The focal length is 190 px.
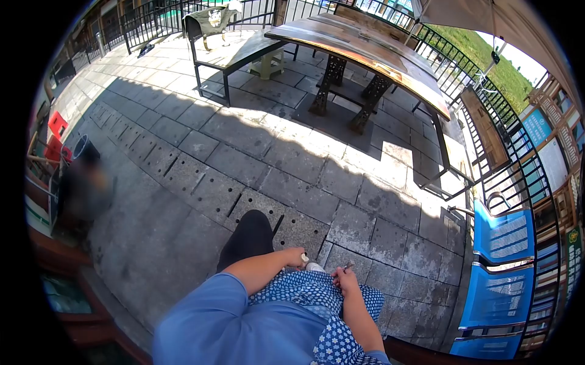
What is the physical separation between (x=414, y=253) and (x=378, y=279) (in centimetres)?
43.8

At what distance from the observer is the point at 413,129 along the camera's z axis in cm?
212.8

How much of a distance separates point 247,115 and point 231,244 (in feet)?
4.060

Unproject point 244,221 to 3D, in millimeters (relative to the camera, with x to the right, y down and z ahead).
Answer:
(-239, 131, 651)

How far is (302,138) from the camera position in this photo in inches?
58.81

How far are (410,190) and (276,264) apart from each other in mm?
1516

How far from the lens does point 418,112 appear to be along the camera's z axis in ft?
8.023

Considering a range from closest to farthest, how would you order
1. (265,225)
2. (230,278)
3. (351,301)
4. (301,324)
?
(301,324), (230,278), (351,301), (265,225)

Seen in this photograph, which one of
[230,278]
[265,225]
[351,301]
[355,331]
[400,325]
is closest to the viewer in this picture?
[230,278]

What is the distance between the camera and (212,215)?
1.054 meters

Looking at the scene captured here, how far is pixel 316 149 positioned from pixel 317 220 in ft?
1.911

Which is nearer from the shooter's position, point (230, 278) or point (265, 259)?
point (230, 278)

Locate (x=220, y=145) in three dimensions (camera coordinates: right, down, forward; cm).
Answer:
(-67.3, -31.2, 128.7)

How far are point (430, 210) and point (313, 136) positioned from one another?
1344 millimetres

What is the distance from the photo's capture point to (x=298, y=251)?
63.9cm

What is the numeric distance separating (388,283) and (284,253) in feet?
3.359

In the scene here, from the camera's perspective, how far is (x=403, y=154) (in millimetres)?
1784

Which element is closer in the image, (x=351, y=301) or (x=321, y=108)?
(x=351, y=301)

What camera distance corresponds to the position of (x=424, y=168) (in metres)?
1.816

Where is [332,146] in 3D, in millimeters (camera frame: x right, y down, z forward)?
(190, -336, 1547)

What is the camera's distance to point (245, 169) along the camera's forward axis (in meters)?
1.254

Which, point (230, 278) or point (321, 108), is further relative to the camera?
point (321, 108)

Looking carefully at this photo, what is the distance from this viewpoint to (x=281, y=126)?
1.498m
